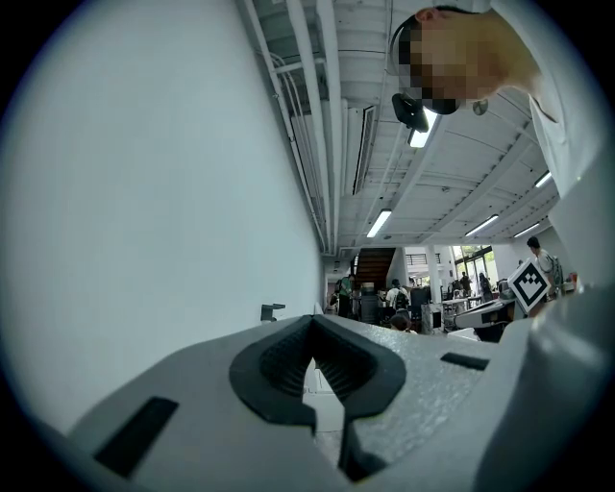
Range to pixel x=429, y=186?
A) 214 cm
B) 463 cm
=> A
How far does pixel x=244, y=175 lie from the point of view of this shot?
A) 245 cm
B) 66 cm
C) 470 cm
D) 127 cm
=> B
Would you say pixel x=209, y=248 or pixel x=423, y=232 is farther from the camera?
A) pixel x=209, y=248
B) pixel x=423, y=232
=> B
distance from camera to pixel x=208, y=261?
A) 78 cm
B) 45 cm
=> B
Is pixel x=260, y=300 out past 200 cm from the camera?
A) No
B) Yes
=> A
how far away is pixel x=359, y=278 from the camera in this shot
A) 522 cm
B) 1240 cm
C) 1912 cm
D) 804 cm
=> A
